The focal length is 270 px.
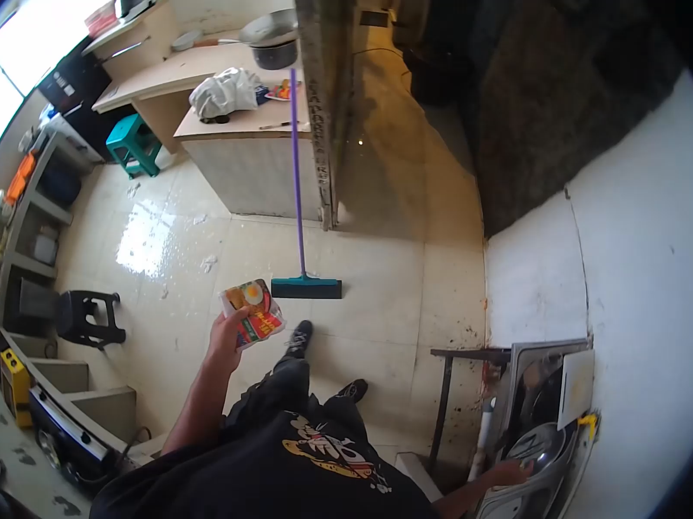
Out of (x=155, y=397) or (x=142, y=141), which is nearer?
(x=155, y=397)

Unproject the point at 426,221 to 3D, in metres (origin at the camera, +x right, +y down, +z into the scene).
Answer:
(0.474, -0.224, 1.526)

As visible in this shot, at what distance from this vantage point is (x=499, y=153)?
1.320 meters

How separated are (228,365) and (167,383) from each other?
1.423 meters

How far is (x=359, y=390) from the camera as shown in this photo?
4.146 ft

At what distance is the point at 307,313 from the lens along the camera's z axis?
54.85 inches

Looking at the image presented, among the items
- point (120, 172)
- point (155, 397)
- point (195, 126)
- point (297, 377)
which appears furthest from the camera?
point (120, 172)

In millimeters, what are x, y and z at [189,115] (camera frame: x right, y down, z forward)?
(-656, -619, 864)

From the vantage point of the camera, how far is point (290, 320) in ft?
4.474

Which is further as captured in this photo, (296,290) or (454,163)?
(454,163)

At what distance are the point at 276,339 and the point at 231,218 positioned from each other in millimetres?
809

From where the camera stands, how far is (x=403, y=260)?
4.852ft

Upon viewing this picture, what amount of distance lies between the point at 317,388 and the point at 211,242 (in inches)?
42.61

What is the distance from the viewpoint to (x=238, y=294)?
1.521ft

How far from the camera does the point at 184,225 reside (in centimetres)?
152.3

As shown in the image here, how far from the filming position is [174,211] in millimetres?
1551

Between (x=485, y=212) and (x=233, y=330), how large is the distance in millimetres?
1585

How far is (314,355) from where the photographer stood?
131.6 cm

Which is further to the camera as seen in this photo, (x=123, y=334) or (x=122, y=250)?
(x=122, y=250)

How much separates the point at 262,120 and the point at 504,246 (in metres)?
1.308

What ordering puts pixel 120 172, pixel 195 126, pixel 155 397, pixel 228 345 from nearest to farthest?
1. pixel 228 345
2. pixel 195 126
3. pixel 155 397
4. pixel 120 172

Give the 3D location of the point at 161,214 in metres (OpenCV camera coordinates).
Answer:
(-1.333, -0.337, 1.568)

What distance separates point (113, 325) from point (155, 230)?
0.758 meters
